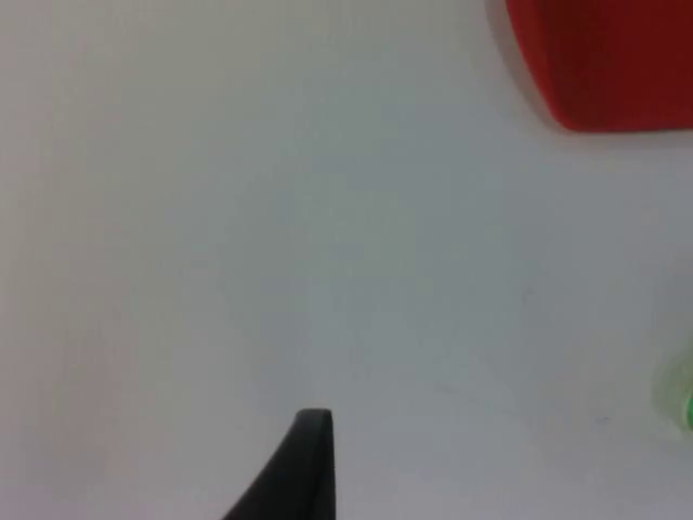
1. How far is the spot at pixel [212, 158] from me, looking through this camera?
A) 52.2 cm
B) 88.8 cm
A
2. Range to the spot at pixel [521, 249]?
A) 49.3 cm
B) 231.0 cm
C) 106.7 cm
A
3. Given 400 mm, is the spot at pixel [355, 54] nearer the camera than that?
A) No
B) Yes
A
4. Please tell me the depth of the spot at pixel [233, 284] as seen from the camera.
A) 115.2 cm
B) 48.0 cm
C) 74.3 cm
B
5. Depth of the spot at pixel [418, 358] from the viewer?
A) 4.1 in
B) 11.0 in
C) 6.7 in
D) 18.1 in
D
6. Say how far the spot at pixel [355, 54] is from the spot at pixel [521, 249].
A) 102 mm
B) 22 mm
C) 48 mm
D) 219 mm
D
